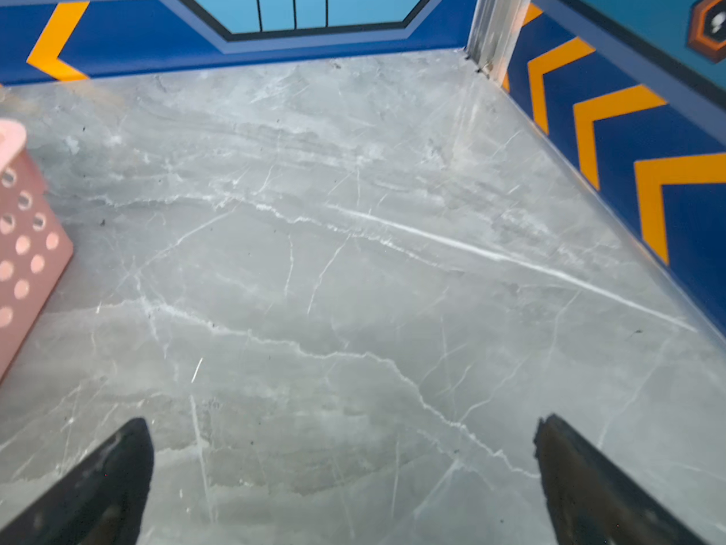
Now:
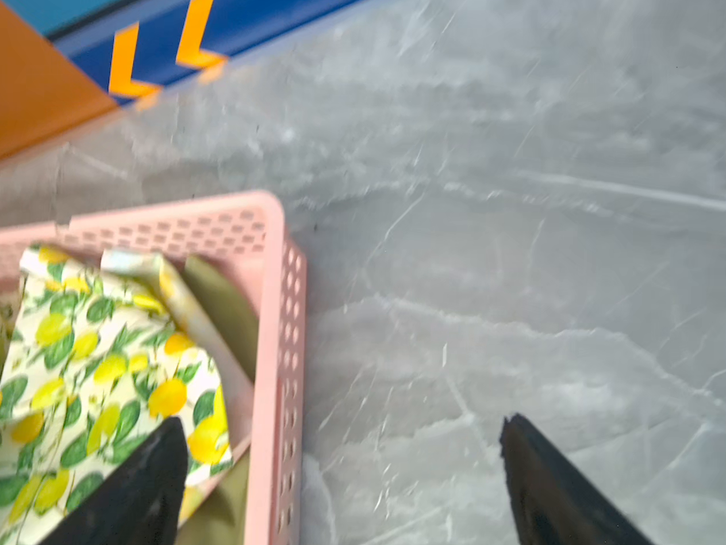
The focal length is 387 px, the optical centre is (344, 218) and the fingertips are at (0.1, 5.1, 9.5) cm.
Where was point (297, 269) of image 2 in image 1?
[47, 245]
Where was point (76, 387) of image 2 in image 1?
out of view
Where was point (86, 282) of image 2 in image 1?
out of view
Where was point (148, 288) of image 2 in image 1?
out of view
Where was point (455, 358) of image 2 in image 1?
[207, 374]
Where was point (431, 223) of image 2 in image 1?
[231, 236]
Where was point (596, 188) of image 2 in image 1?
[393, 227]
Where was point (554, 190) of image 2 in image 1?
[357, 224]
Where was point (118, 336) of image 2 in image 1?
out of view
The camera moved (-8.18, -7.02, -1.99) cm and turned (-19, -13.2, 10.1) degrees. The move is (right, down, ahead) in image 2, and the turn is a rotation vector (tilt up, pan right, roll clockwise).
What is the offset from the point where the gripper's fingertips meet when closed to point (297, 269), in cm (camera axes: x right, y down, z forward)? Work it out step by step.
Same point in image 1: (47, 245)
Lens distortion: small
With the camera's turn undone = (47, 245) rotated by (19, 13.2, -10.1) degrees = (164, 159)
Disparity in x = 164 - 297 = -133 px
Pixels from centre = 164 - 344 = -180 px
Depth = (focal length * move right - pixels from centre * move ahead) / disparity = (387 * (-8.18) - (-180) * (-1.99)) / (-133) = (-3165.66 - 358.2) / (-133) = -3523.86 / (-133) = 26.5 cm
Right of the camera ~ -3.3 cm
Down from the camera ~ 3.3 cm
From the fingertips = (right, down, depth) - fingertips = (-3.3, 3.3, 26.5) - (0.1, 5.1, 9.5) = (-3.4, -1.8, 17.0) cm
Between the fingers? no
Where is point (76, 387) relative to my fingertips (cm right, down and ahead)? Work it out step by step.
Same point in image 1: out of view, so can't triangulate
Depth ~ 24.0 cm
Right of the camera ~ -16.7 cm
Down from the camera ~ 9.8 cm
From the fingertips = (right, down, depth) - fingertips = (-16.7, 9.8, 24.0) - (0.1, 5.1, 9.5) = (-16.8, 4.7, 14.5) cm
Between the fingers? no
